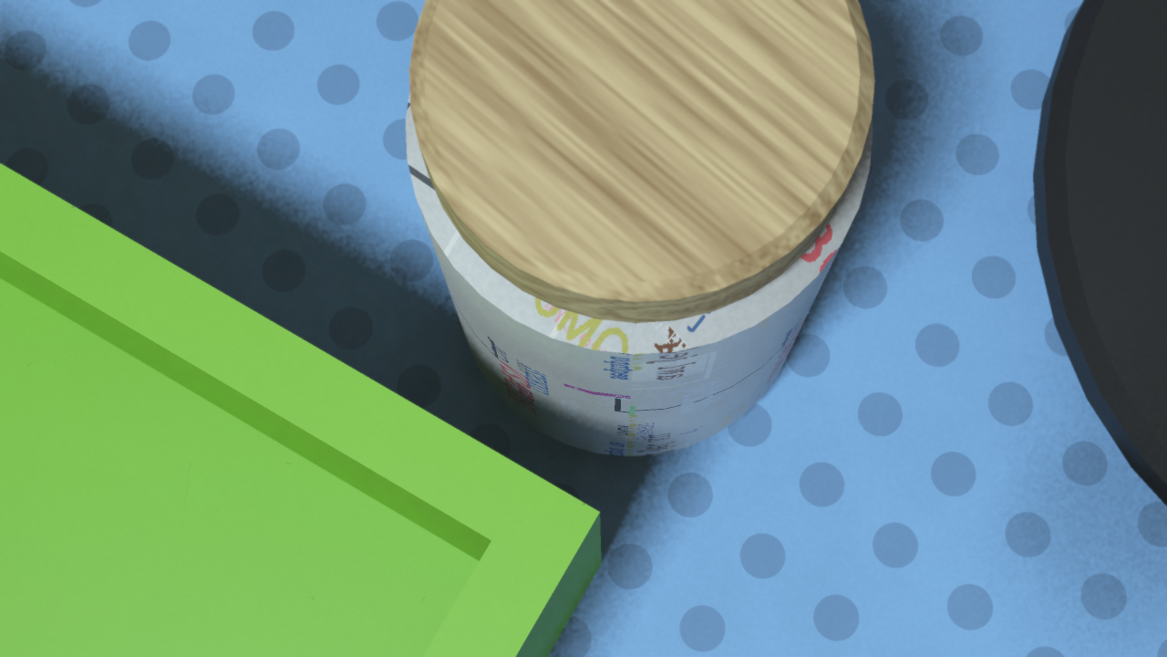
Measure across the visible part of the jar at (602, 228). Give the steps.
True size ~ 5.3 cm
Edges: (427, 228), (848, 228)
Size in the image = 848 - 427 = 421 px
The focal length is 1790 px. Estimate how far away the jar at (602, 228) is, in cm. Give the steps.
Distance = focal length * true size / size in the image = 1790 * 5.3 / 421 = 22.5 cm
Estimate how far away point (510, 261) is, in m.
0.207
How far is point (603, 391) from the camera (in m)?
0.250
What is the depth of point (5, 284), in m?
0.317
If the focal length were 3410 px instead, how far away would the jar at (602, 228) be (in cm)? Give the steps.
Distance = focal length * true size / size in the image = 3410 * 5.3 / 421 = 42.9 cm
